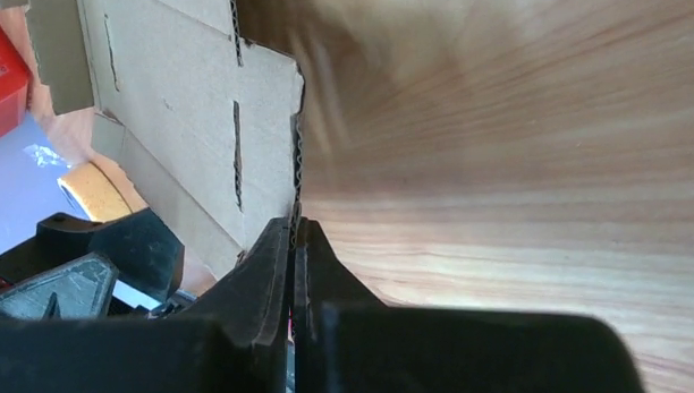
[request] Pixel (x=329, y=250) — depth? Round it.
[reply] 11 centimetres.
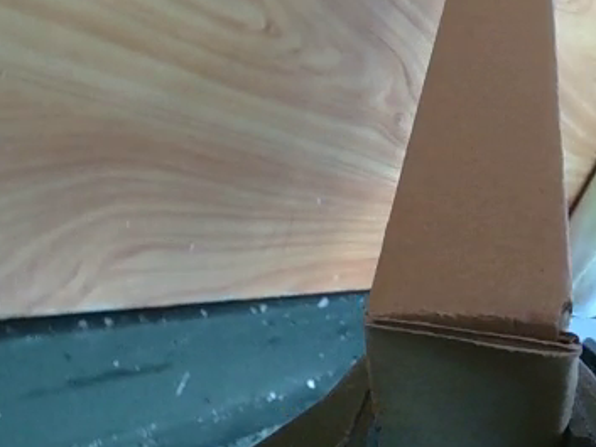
[request] Pixel (x=579, y=96) — depth? Round it.
[reply] 43 centimetres.
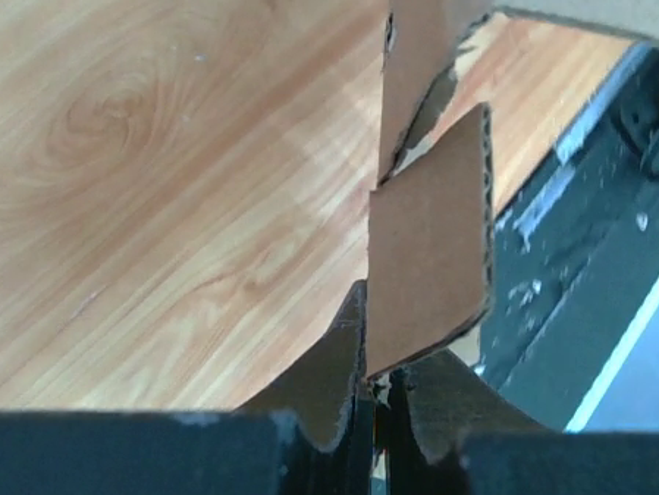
[request] Pixel (x=140, y=416) — depth? Round it.
[reply] 3 centimetres.
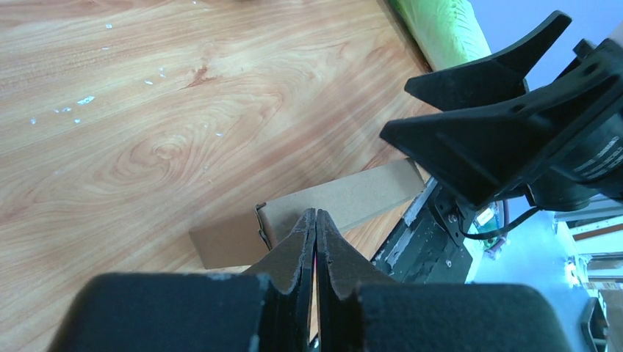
[request] Pixel (x=495, y=176) — depth? Round it.
[reply] 19 centimetres.
